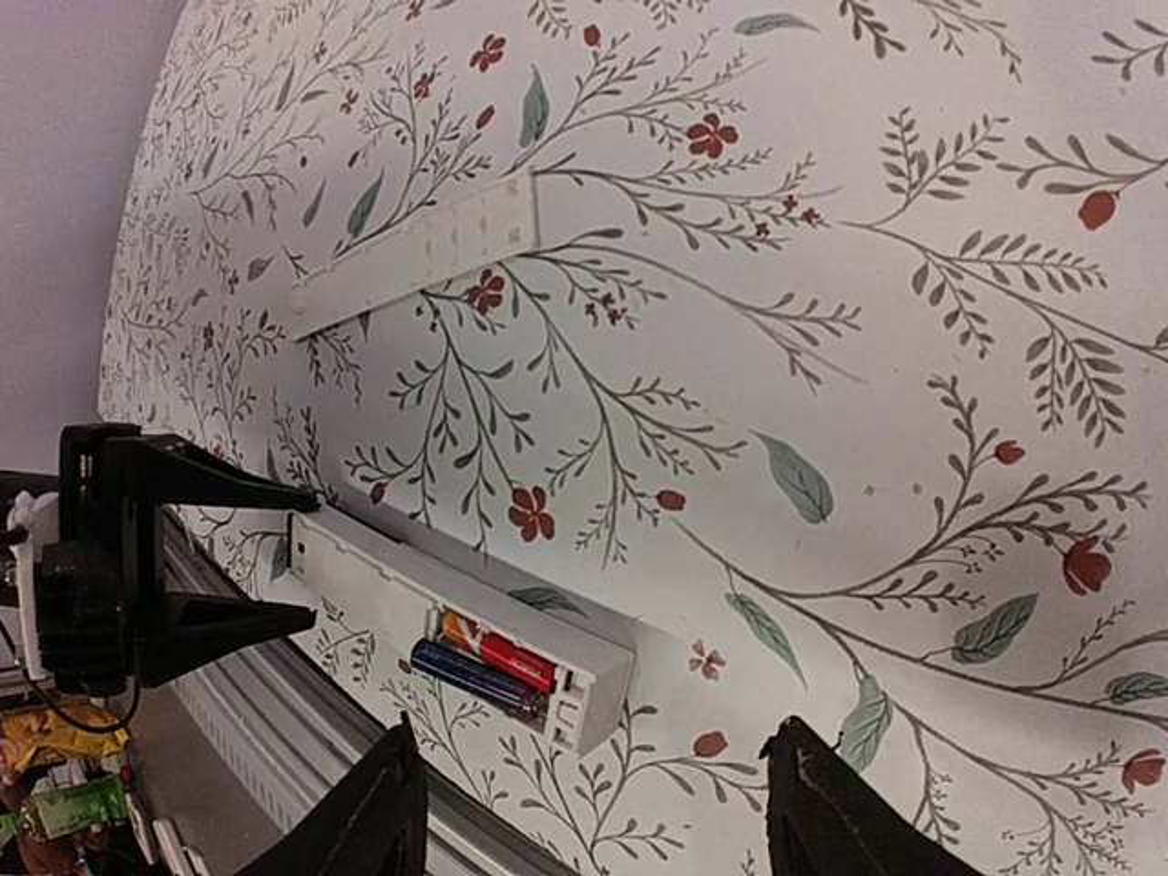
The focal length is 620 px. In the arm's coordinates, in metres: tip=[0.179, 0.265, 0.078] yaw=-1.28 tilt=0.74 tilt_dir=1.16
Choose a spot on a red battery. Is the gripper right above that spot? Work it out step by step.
Red battery: at (493, 648)
Where the gripper would land: (750, 635)
Gap right in the image ≈ -0.067 m
Gap up in the image ≈ -0.007 m
Image right, in the arm's axes = (cos(yaw), sin(yaw)) = (cos(-1.28), sin(-1.28)) = (0.287, -0.958)
Image up, in the arm's axes = (-sin(yaw), cos(yaw)) = (0.958, 0.287)
Move = gap right × image right + gap up × image up = -0.067 × (0.287, -0.958) + (-0.007) × (0.958, 0.287) = (-0.026, 0.062) m
Target = tip + move = (0.179, 0.265) + (-0.026, 0.062) = (0.153, 0.327) m
Distance to move = √((-0.026)² + 0.062²) = 0.067 m
Lined up (within 0.02 m)? 0.067 ≥ 0.02, so no
